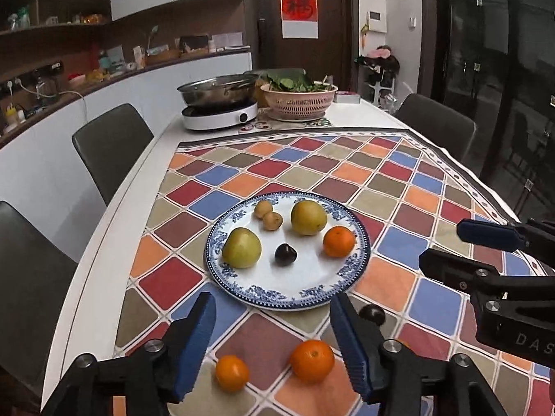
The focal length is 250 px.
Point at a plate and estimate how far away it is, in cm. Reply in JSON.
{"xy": [306, 283], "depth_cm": 28.9}
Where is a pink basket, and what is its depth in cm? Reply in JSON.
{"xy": [290, 105], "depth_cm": 67.2}
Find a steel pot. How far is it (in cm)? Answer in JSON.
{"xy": [224, 91], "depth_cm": 62.2}
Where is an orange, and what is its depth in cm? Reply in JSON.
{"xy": [313, 359], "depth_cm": 19.6}
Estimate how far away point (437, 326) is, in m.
0.232
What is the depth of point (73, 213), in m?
0.831
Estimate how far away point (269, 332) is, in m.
0.252
